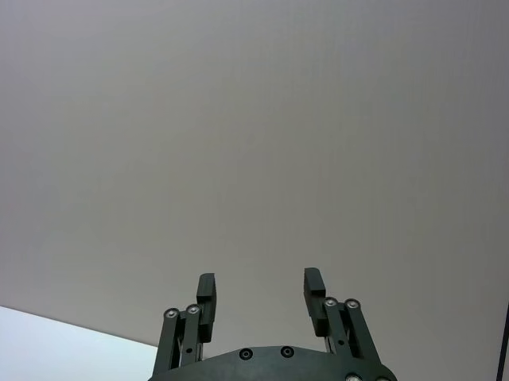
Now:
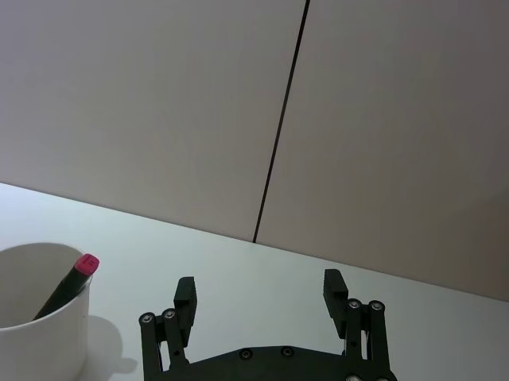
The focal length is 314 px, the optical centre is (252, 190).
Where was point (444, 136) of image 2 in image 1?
out of view
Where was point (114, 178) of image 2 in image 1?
[265, 341]
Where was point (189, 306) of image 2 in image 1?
on the gripper
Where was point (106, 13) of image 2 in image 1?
[266, 152]
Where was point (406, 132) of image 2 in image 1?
out of view
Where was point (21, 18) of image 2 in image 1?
[177, 172]
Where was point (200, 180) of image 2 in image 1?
[390, 343]
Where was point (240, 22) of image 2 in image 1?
[443, 136]
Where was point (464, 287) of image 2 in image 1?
out of view
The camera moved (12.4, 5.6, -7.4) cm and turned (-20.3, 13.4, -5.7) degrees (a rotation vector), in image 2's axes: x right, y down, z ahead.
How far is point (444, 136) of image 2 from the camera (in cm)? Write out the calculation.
In image 1: out of view, so can't triangulate
Depth by eye ≈ 35.0 cm
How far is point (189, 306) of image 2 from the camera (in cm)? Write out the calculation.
In image 1: it moves with the camera, so can't triangulate
Depth by eye ≈ 15.8 cm
